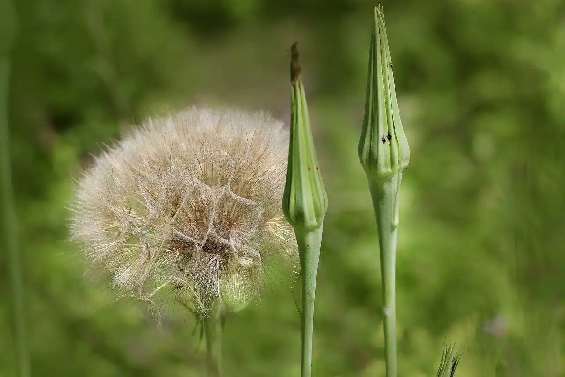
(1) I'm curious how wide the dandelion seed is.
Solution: 7.7 centimeters
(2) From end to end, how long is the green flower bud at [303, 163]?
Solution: 5.3 centimeters
